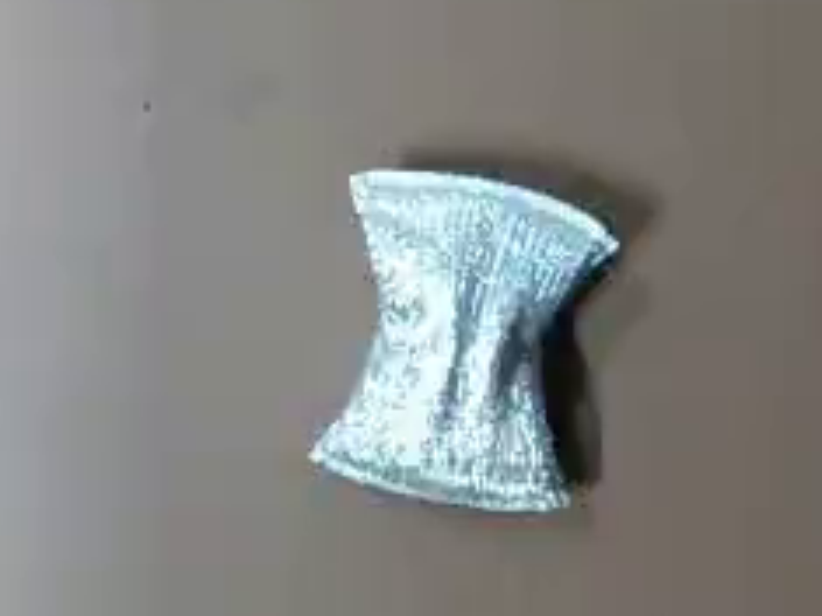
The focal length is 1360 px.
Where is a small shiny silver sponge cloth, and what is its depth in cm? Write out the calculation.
Location: (473, 260)
Opposite edges: (443, 503), (489, 181)
Span in the image = √((489 - 443)² + (503 - 181)²) = 325 px
Physical span ≈ 11.9 cm
Distance = focal length × physical span / span in the image = 1360 × 11.9 / 325 = 49.8 cm
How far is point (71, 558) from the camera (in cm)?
52.1
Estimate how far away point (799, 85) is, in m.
0.468
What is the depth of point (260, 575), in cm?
51.9
